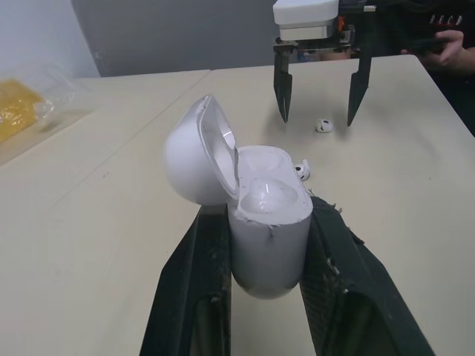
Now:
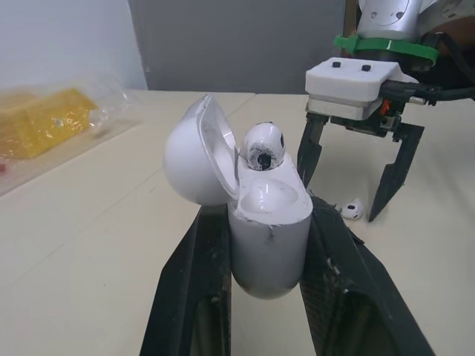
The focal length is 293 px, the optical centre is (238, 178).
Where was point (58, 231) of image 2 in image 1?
[4, 232]
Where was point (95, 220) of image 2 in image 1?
[45, 216]
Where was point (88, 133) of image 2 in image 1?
[33, 128]
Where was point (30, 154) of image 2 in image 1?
out of view
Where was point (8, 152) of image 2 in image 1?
out of view
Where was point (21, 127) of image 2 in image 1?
out of view
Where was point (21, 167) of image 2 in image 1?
out of view
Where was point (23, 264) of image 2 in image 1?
out of view
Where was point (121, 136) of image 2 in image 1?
[70, 127]
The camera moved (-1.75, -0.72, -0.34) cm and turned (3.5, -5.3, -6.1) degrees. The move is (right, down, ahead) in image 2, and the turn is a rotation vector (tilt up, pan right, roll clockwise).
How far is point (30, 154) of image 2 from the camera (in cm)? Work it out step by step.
In image 1: out of view, so can't triangulate
Depth: about 44.2 cm
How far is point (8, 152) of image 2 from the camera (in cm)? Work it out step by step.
In image 1: out of view, so can't triangulate
Depth: about 42.8 cm
